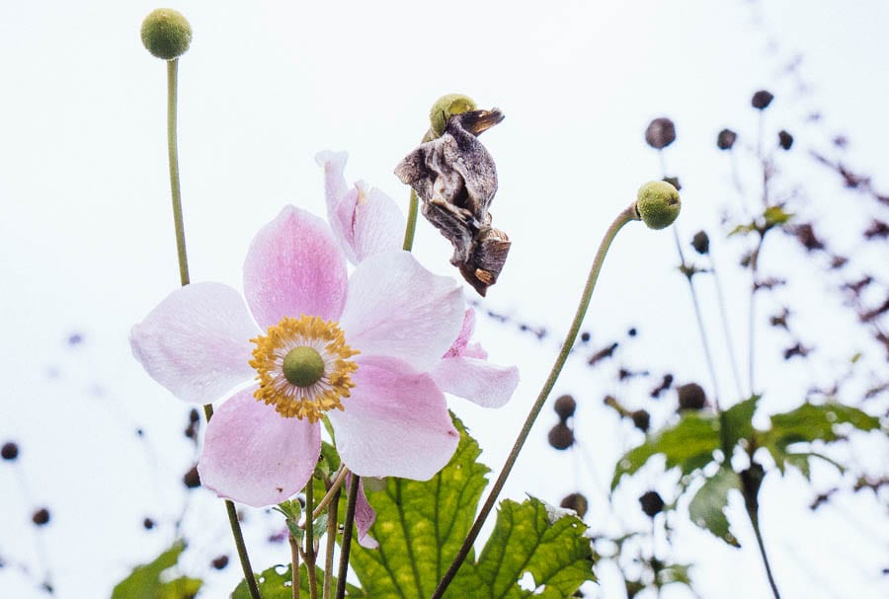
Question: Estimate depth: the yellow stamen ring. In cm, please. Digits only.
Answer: 24.1

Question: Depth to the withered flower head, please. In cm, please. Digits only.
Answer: 24.0

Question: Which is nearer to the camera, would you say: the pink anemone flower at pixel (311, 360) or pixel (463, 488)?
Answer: pink anemone flower at pixel (311, 360)

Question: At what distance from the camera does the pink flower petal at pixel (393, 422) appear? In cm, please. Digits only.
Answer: 23.8

